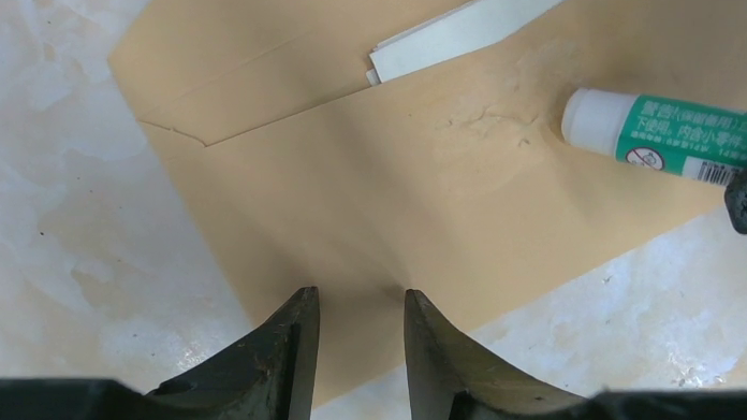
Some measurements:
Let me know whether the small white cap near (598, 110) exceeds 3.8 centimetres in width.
no
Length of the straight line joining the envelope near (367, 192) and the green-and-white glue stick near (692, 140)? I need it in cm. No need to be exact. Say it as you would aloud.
nine centimetres
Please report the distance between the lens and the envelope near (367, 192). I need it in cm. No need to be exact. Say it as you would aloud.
fifteen centimetres
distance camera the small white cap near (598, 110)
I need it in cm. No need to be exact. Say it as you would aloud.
fourteen centimetres
